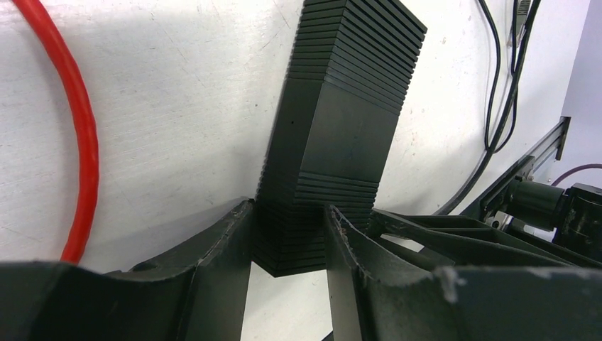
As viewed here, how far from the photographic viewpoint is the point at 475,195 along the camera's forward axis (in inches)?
14.56

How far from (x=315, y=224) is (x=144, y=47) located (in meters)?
0.106

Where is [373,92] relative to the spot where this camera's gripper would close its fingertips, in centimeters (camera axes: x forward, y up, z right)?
(0.7, 5.8, 4.3)

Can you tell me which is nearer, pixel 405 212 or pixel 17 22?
pixel 17 22

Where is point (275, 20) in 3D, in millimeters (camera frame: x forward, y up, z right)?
(135, 68, -11)

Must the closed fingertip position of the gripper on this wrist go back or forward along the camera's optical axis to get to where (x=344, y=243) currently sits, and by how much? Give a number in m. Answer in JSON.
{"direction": "back", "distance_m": 0.056}

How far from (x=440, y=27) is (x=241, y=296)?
22.7 centimetres

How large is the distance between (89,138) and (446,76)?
9.89 inches

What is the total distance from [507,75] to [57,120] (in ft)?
1.326

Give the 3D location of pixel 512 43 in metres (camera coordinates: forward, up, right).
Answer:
(0.323, 0.139, 0.227)

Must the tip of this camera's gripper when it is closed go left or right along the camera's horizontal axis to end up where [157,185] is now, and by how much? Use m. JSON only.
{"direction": "left", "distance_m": 0.051}

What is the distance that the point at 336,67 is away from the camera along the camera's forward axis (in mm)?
138

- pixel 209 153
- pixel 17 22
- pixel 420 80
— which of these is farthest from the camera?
pixel 420 80

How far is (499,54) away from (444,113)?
4.21 inches

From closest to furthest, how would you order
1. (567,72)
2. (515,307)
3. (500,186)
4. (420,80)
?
1. (515,307)
2. (420,80)
3. (500,186)
4. (567,72)

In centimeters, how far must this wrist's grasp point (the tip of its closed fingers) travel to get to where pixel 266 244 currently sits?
2.0

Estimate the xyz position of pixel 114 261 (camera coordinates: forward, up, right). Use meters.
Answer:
(0.117, -0.033, -0.071)

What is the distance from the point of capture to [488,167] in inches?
14.84

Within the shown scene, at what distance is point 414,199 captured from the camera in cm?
26.9

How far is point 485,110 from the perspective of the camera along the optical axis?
32.3cm

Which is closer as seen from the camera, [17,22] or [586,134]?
[17,22]

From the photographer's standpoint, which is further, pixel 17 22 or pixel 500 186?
pixel 500 186

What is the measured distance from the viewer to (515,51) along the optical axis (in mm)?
329

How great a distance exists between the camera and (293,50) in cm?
14.5

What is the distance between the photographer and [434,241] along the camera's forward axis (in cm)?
18.3

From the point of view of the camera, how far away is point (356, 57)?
0.469ft
